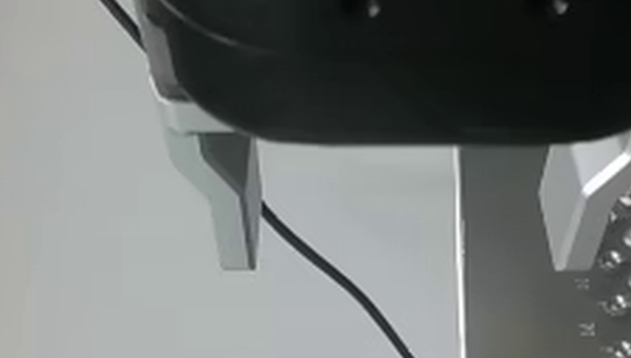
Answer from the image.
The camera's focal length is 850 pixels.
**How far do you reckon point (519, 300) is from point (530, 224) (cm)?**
3.6 centimetres

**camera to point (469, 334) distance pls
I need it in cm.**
Looks like 35.9 centimetres.

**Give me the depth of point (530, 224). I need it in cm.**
Depth: 37.6 centimetres.

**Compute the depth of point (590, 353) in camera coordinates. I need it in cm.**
Depth: 34.5 centimetres.

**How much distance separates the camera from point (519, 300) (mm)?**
I'd say 362 millimetres.

